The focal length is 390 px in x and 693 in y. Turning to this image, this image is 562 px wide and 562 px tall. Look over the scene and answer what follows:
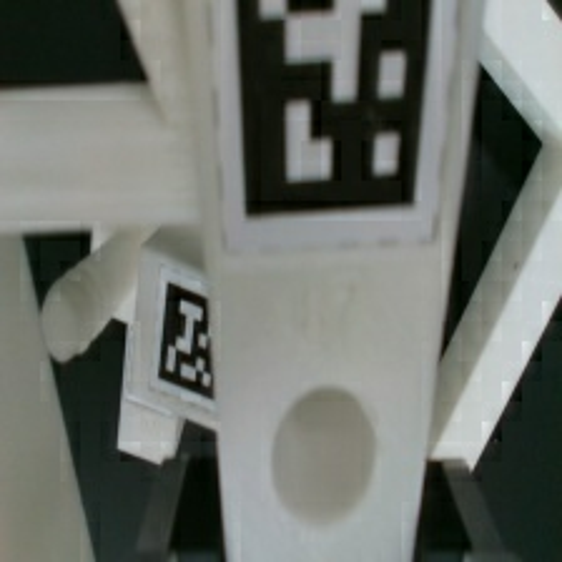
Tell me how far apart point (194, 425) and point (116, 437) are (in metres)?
0.060

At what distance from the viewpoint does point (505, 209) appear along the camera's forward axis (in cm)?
21.8

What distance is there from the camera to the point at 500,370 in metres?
0.201

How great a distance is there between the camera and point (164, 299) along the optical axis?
0.130m

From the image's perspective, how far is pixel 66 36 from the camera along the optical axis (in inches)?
8.47

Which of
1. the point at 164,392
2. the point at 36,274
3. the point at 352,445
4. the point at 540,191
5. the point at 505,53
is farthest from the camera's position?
the point at 36,274

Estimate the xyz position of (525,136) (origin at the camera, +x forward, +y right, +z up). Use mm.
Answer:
(212, 128, 42)

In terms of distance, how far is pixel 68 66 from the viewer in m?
0.217

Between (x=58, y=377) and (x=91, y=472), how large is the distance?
0.040 metres

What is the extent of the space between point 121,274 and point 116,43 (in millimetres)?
104

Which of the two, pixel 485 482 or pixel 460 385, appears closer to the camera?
pixel 460 385

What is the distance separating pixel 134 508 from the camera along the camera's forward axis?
25.7 cm

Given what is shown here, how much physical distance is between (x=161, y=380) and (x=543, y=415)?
21.9 centimetres

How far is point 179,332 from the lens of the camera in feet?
0.434

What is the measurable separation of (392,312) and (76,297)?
0.337 ft

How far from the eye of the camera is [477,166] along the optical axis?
215mm

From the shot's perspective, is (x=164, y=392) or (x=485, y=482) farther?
(x=485, y=482)

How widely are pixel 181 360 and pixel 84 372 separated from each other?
0.468ft

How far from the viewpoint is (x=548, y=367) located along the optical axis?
9.03 inches

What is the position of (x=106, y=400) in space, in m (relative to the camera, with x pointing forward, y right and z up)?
(0.246, -0.110, -0.043)

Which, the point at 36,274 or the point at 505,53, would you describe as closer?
the point at 505,53

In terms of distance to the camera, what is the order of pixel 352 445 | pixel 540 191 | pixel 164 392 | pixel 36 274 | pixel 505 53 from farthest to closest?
pixel 36 274 → pixel 540 191 → pixel 505 53 → pixel 164 392 → pixel 352 445

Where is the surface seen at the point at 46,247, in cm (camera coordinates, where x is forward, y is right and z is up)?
(23.3, -13.9, 1.0)
